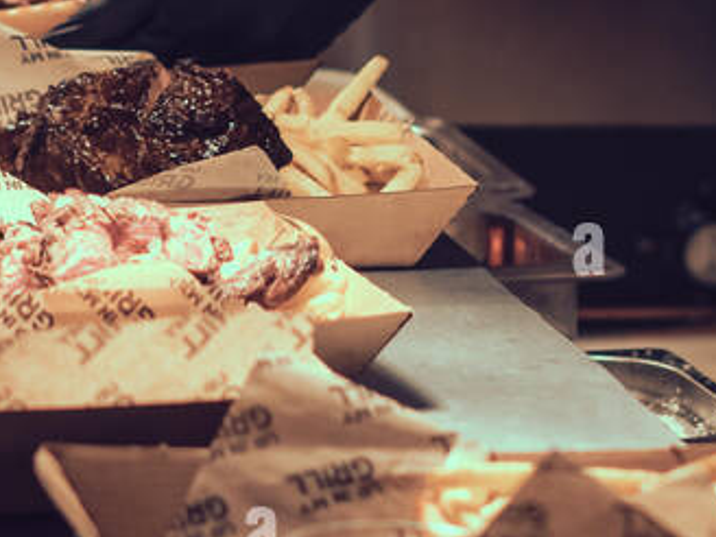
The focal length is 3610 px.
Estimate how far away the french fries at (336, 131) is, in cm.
217.0
